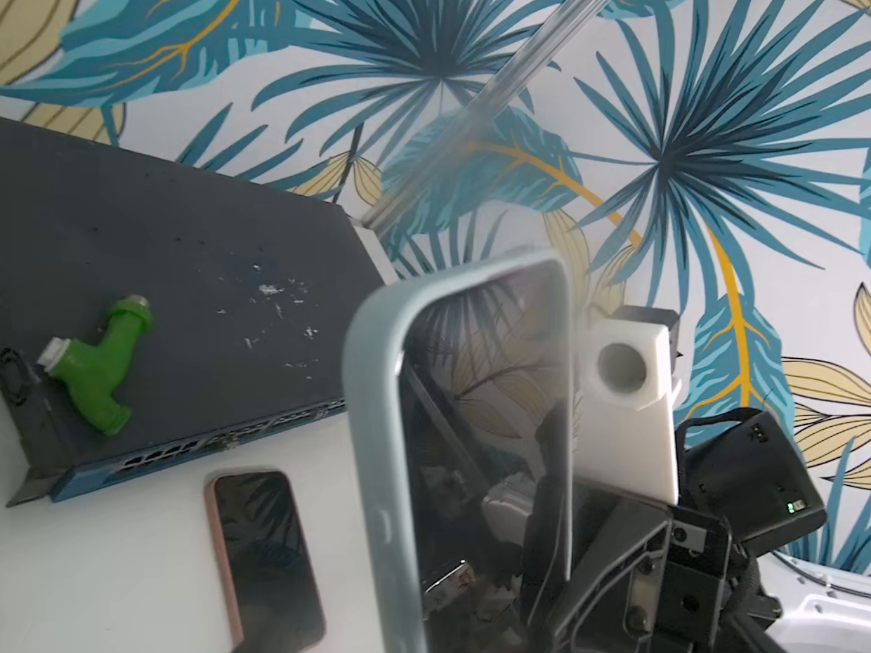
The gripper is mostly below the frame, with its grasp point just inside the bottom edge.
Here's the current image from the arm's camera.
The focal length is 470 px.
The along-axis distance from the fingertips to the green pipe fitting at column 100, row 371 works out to 22 centimetres.
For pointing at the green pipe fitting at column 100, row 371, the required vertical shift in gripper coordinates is down.
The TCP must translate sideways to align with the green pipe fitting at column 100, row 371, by 27 centimetres to the left.
